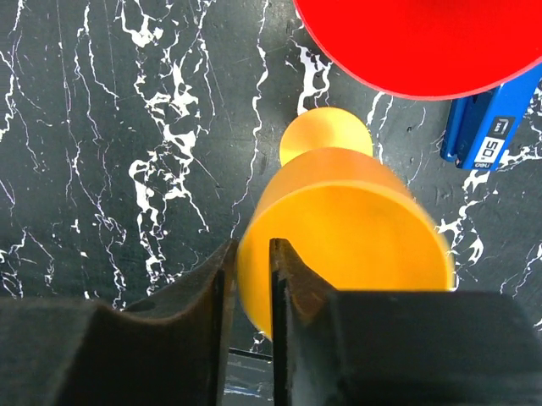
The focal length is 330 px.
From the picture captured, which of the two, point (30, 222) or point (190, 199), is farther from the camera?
point (30, 222)

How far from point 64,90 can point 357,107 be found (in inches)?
9.24

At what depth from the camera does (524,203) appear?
27.7 cm

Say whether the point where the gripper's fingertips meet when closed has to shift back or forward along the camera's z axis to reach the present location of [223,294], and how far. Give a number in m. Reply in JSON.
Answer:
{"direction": "back", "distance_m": 0.038}

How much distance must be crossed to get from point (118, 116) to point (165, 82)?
0.051 m

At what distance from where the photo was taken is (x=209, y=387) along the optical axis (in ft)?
0.290

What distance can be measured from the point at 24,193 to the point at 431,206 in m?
0.375

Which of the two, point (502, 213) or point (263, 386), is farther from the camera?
point (263, 386)

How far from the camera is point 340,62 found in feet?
0.298

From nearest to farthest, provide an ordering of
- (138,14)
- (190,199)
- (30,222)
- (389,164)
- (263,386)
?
(138,14) < (389,164) < (190,199) < (30,222) < (263,386)

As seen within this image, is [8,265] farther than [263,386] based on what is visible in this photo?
No

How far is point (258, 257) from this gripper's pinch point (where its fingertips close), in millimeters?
7

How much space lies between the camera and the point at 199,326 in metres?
0.074

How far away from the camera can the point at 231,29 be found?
237 millimetres

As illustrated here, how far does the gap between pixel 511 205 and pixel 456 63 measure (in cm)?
23.5

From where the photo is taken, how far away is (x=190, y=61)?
249 mm

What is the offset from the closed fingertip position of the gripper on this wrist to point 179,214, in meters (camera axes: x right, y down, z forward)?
(-0.078, -0.009, 0.162)

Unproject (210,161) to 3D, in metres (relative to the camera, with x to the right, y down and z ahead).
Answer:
(-0.052, -0.038, 0.284)

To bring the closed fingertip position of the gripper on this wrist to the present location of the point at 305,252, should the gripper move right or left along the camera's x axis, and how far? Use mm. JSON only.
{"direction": "right", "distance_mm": 27}

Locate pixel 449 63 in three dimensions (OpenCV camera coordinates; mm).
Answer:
(54, -43, 100)

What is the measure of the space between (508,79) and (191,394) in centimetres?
11.4

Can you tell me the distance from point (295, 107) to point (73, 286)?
31.0 centimetres

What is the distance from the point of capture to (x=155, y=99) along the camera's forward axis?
26.4cm

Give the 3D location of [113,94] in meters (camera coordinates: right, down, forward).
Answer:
(-0.127, -0.090, 0.265)

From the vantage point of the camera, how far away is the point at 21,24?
0.247m

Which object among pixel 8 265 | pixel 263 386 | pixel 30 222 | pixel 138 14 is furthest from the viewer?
pixel 263 386

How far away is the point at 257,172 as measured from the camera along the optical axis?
0.286m
